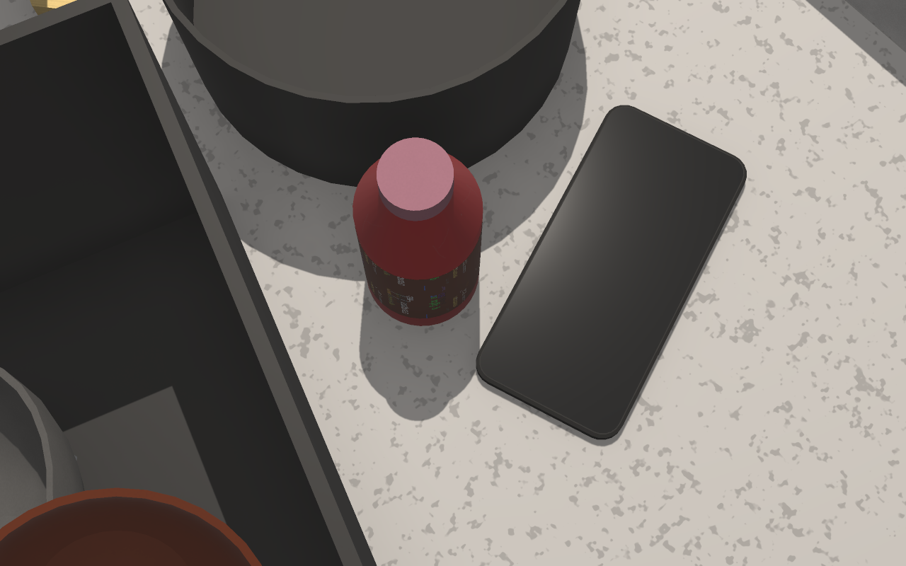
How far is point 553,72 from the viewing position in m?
0.689

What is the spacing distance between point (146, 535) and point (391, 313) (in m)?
0.200

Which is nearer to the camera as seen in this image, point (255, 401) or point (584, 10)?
point (255, 401)

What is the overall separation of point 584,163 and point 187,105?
19.8 cm

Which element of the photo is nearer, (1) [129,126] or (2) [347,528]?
(2) [347,528]

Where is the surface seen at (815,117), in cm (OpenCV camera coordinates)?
(17.9, -8.2, 71.3)

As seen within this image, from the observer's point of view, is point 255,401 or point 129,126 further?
point 255,401

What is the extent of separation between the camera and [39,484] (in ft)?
1.995

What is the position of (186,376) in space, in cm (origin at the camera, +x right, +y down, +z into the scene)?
(-12.5, 4.4, 67.6)

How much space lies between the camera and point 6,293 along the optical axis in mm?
687

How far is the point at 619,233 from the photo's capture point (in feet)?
2.260

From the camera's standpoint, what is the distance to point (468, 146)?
67.4cm

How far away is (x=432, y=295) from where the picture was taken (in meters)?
0.633

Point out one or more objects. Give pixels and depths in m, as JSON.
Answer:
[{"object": "bottle", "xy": [419, 232], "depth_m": 0.576}]

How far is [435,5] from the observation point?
2.379 feet

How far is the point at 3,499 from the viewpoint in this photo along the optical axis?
618 millimetres

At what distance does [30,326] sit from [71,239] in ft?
0.167

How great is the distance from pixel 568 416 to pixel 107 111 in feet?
0.819
